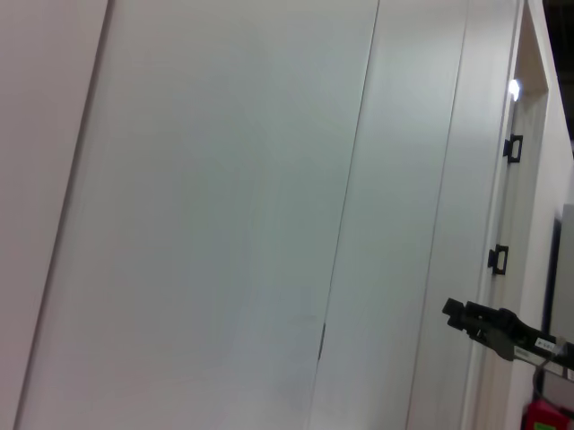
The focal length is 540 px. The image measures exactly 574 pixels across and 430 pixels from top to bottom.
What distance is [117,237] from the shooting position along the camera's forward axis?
0.384 meters

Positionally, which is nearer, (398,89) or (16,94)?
(16,94)

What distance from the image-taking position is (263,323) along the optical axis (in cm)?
55.1

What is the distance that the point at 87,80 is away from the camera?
0.321 metres

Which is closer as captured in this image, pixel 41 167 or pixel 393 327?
pixel 41 167

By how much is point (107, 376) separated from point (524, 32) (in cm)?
116.3

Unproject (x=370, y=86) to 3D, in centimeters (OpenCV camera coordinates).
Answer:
(10.9, -16.0, 66.8)

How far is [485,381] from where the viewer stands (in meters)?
1.299

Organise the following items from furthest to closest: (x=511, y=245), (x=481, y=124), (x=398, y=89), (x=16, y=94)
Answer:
1. (x=511, y=245)
2. (x=481, y=124)
3. (x=398, y=89)
4. (x=16, y=94)

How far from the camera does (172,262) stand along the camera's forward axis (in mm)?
434

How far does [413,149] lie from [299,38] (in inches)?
13.58

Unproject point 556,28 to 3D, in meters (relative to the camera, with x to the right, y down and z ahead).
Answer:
(1.442, -0.993, 2.886)

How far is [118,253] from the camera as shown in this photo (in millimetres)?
388

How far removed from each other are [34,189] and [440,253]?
780 mm

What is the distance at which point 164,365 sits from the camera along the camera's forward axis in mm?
445

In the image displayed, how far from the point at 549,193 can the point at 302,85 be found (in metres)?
1.207

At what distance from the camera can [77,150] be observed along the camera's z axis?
339 millimetres

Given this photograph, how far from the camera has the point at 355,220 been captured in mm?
690

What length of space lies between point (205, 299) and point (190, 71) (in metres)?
0.192

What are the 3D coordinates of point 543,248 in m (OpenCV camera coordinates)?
(0.723, 0.086, 1.524)

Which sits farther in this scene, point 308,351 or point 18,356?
point 308,351

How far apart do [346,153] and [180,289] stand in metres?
0.289

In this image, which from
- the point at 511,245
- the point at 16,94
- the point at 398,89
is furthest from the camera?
the point at 511,245
